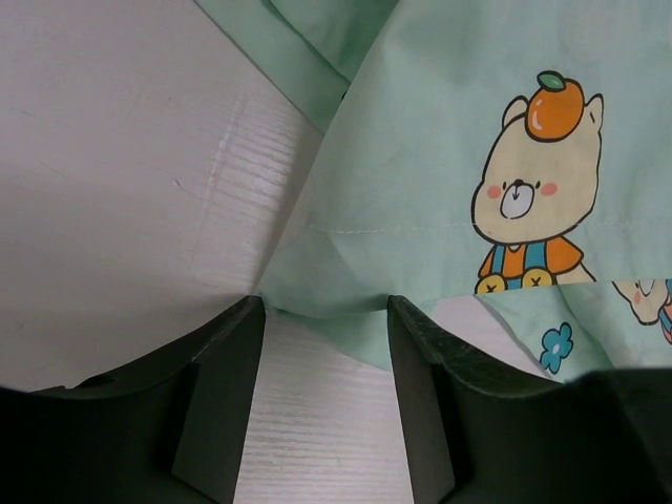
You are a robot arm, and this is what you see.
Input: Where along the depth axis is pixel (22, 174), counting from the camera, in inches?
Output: 4.6 in.
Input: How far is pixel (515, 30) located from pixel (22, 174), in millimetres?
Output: Estimated: 154 mm.
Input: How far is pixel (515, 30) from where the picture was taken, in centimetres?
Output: Roughly 12.8 cm from the viewpoint.
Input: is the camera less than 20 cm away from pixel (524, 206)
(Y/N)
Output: Y.
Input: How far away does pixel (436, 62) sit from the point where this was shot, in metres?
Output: Approximately 0.124 m.
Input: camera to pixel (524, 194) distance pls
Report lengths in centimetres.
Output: It's 15.5 cm away.
